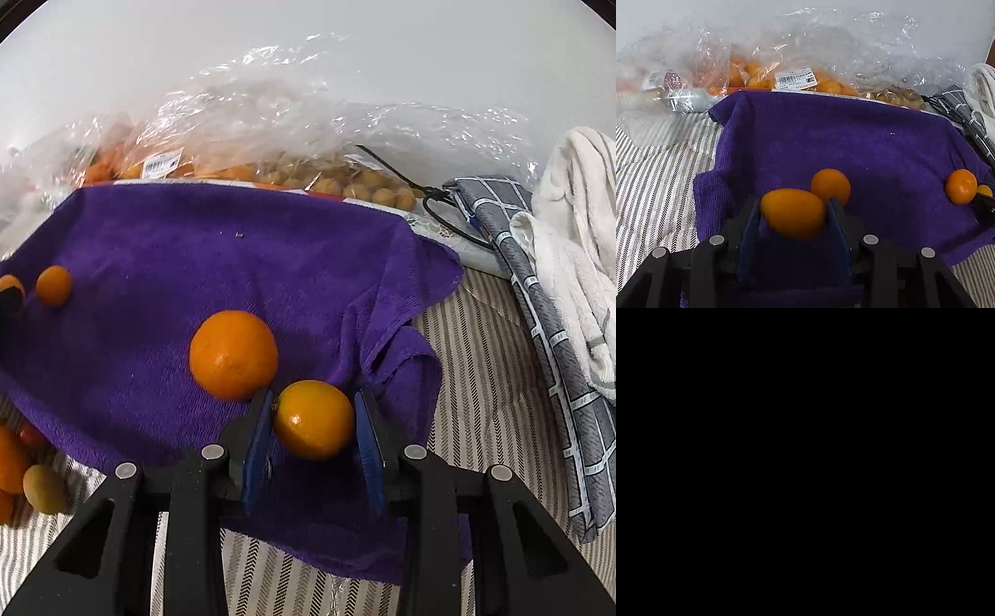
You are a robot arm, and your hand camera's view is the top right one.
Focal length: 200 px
[request] how far between the purple towel located at (860, 147) and pixel (872, 30)
[reply] 21.2 cm
[request] Say how far the oval orange fruit located at (793, 218) is from the small round orange located at (830, 186).
[reply] 4.8 cm
[request] Estimate how far from the lens the small round orange located at (830, 186) is.
[reply] 14.3 cm
[request] Which object has the greater depth, the oval orange fruit located at (793, 218) or the purple towel located at (860, 147)?
[reply] the purple towel
[request] Say which is more distant from the camera: pixel (948, 135) or pixel (684, 187).
[reply] pixel (948, 135)
[request] What's the camera depth reading for pixel (762, 188)?
[reply] 16.1 cm
[request] Tell me the distance from the viewpoint to pixel (900, 75).
[reply] 29.4 cm
[request] What's the distance from my viewpoint to pixel (872, 30)?
[reply] 27.4 cm
